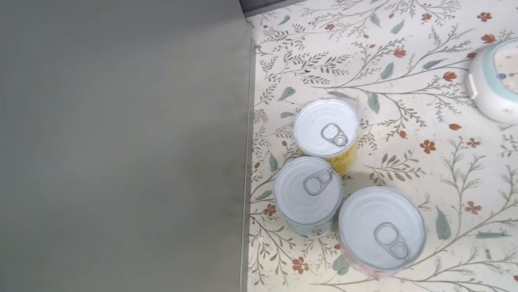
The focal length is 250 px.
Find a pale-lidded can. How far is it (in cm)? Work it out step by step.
Position in the image: (308, 185)
Opposite edges: (273, 188), (340, 204)
Span in the image = sqrt((340 - 273)^2 + (204 - 188)^2) = 69 px
Actual span ≈ 7.3 cm
Depth = focal length * actual span / span in the image = 250 * 7.3 / 69 = 26.4 cm
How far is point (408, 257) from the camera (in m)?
0.222
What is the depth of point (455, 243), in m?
0.265
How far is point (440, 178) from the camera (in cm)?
29.4
